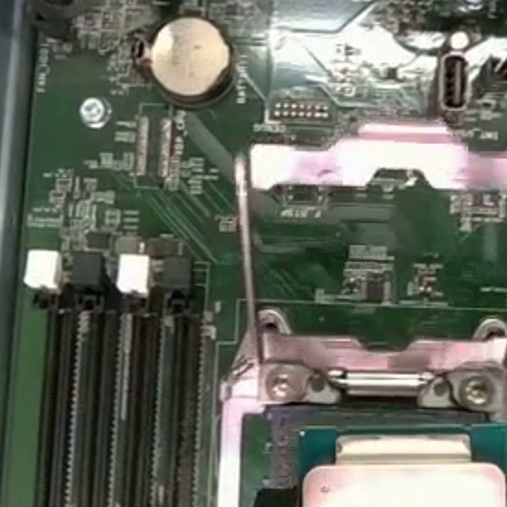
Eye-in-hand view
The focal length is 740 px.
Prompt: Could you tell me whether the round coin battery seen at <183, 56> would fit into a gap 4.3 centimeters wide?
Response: Yes

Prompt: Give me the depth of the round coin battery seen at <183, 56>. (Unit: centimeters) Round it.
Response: Approximately 18 centimeters

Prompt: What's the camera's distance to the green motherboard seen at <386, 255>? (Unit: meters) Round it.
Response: Approximately 0.18 meters

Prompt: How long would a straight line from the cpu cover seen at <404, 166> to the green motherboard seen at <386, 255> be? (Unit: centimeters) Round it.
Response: Approximately 2 centimeters

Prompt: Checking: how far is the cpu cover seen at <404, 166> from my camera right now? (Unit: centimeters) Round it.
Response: Approximately 19 centimeters

